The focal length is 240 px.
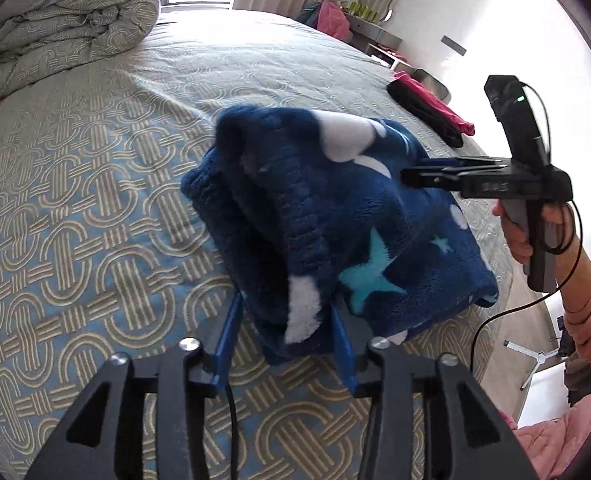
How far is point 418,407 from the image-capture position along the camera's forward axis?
186 mm

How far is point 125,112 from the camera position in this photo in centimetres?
24.6

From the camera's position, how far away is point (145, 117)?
0.252 metres

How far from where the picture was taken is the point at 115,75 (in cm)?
29.1

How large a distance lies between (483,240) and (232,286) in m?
0.436

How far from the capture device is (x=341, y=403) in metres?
0.170

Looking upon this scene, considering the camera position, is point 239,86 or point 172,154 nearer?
point 172,154

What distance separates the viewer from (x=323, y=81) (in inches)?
17.62

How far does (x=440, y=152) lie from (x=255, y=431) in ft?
1.949

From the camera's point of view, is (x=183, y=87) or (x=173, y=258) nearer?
(x=173, y=258)

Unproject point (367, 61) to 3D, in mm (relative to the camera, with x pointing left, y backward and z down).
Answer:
(-295, -745, -698)

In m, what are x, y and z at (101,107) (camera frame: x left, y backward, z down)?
(0.286, -0.238, -0.200)

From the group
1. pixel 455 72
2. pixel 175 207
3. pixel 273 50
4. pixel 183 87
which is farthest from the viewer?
pixel 455 72

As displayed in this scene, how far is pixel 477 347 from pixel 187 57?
71.4cm

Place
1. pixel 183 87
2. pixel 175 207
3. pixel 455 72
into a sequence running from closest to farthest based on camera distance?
1. pixel 175 207
2. pixel 183 87
3. pixel 455 72

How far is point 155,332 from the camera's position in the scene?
152mm

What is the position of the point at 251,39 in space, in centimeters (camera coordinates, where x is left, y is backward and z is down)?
(11.5, -51.0, -56.6)

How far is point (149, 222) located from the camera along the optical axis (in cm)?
19.2

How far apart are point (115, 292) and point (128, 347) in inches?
1.80

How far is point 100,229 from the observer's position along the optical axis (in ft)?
0.559

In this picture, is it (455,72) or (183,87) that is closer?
(183,87)

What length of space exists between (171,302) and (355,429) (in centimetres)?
19.1

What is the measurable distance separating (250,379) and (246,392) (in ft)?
0.036
